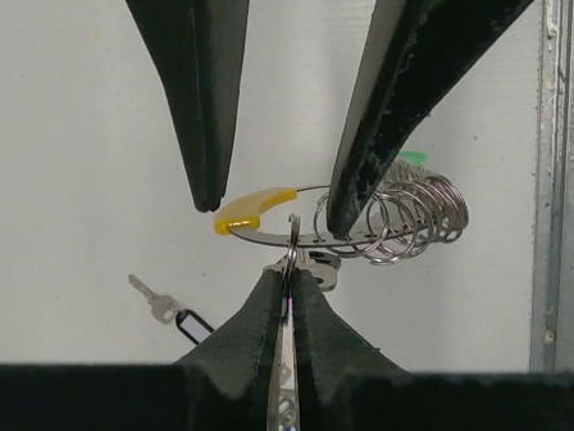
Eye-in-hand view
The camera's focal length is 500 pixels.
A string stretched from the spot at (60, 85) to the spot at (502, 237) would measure 14.4 in.
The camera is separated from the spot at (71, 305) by 17.8 in.
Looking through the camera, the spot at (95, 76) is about 15.9 in away.
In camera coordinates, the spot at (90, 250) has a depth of 17.2 in.
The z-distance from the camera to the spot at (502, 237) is 14.1 in.
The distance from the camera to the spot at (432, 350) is 15.2 in.
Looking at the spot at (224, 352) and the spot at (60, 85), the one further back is the spot at (60, 85).
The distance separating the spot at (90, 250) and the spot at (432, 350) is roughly 11.7 in.
